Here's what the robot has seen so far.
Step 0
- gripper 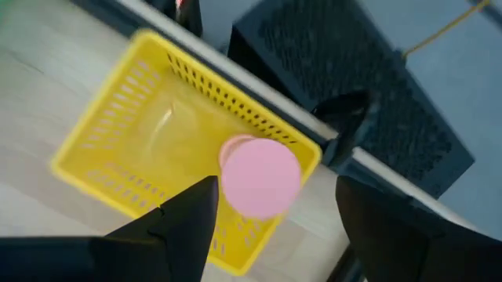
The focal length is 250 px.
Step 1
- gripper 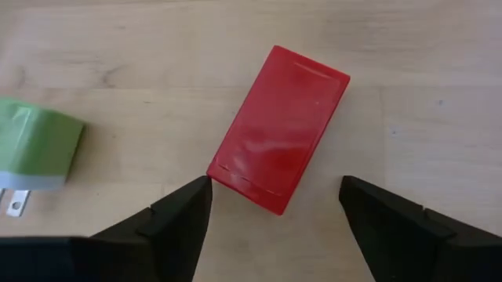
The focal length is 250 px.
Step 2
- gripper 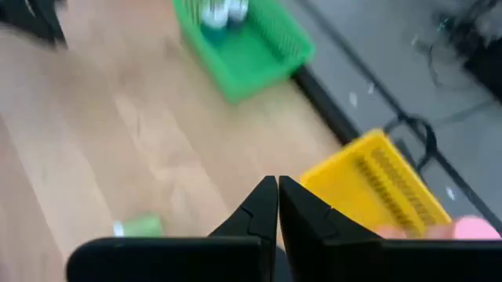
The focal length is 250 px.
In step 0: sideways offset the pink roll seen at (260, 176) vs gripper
Left: 6 millimeters.
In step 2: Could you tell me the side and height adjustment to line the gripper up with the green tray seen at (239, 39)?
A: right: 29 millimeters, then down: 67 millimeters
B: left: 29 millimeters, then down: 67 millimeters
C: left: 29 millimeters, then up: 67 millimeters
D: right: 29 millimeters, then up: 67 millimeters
C: left: 29 millimeters, then up: 67 millimeters
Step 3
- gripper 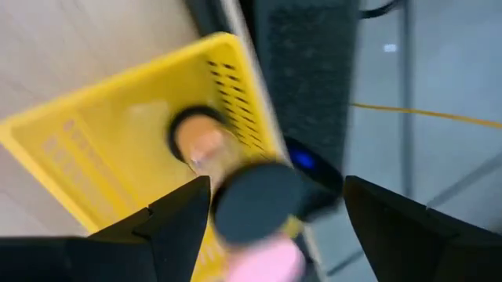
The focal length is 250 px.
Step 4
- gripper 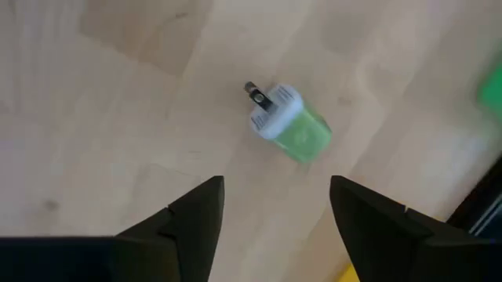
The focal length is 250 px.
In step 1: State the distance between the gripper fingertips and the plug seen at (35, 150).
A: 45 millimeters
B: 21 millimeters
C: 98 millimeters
C: 98 millimeters
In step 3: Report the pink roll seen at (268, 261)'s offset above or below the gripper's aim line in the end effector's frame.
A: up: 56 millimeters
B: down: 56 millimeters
B: down: 56 millimeters
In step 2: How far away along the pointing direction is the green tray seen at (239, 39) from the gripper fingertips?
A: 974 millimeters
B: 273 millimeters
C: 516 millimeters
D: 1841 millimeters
B: 273 millimeters
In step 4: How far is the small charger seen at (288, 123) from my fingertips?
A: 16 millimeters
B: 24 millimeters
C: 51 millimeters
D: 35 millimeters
D: 35 millimeters
